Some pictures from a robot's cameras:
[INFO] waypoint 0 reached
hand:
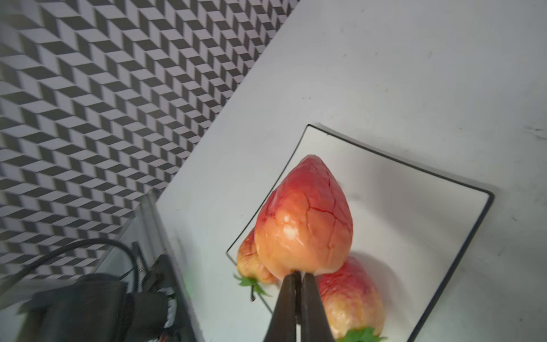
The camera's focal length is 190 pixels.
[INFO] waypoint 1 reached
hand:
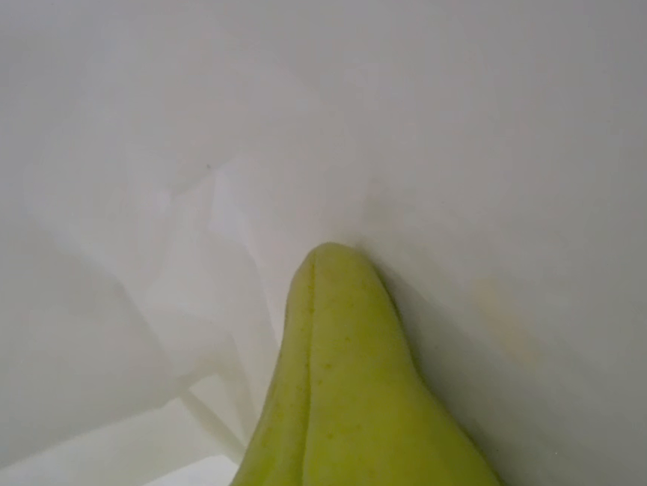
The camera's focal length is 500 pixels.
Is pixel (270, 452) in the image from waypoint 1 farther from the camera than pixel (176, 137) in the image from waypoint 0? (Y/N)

N

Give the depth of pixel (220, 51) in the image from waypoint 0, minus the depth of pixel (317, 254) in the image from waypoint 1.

36.2 centimeters

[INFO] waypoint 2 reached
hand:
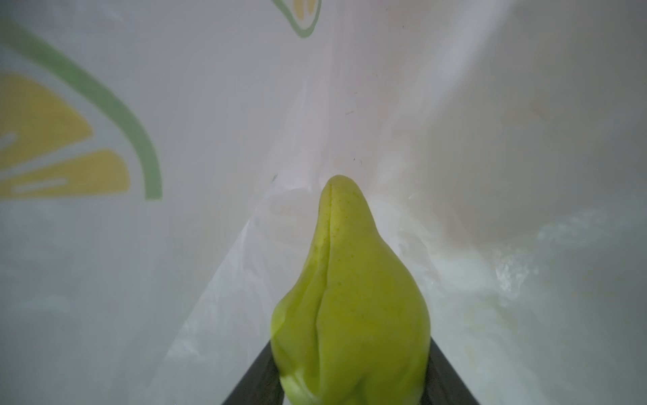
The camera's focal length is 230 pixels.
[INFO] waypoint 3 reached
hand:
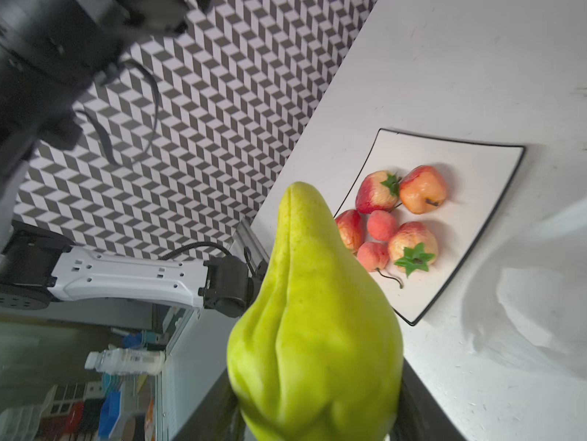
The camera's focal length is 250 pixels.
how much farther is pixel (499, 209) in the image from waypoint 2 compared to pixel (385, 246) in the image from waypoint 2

roughly 2.4 centimeters

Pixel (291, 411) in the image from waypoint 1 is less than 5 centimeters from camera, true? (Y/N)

N

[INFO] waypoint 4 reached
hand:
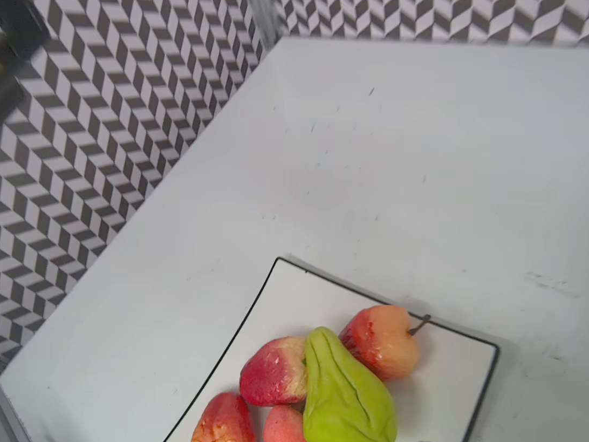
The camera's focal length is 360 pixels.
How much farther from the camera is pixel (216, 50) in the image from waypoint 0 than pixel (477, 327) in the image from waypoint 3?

21.6 centimeters

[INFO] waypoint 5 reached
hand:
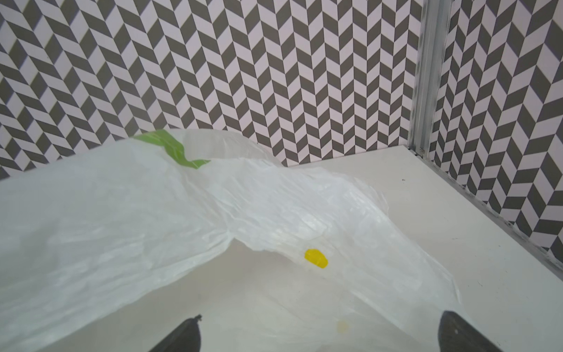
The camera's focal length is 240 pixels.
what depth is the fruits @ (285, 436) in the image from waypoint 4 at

roughly 27.9 centimeters

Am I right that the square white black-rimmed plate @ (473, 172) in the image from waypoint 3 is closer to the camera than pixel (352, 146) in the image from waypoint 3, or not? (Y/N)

Y

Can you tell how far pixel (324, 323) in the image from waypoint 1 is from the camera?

roughly 8.7 centimeters

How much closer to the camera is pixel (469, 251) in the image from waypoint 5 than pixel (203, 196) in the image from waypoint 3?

43.0 centimeters

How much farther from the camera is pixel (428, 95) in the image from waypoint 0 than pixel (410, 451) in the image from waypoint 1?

15.5 centimeters

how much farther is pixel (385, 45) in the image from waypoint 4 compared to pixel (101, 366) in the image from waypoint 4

roughly 19.4 centimeters

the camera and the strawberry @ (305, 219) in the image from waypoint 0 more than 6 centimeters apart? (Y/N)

Y

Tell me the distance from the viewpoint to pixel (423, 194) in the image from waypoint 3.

roughly 30.2 centimeters

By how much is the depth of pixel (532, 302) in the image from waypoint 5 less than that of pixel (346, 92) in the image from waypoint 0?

10.8 centimeters

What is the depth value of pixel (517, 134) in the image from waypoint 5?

roughly 27.0 centimeters

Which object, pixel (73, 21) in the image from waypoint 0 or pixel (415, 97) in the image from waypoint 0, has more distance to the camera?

pixel (73, 21) in the image from waypoint 0

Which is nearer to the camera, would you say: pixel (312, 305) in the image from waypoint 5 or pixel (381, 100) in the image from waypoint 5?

pixel (312, 305) in the image from waypoint 5

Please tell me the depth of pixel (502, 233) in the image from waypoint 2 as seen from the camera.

roughly 10.8 centimeters

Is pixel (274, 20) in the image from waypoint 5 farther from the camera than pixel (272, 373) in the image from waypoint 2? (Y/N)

Y

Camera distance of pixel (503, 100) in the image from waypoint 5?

roughly 28.2 centimeters

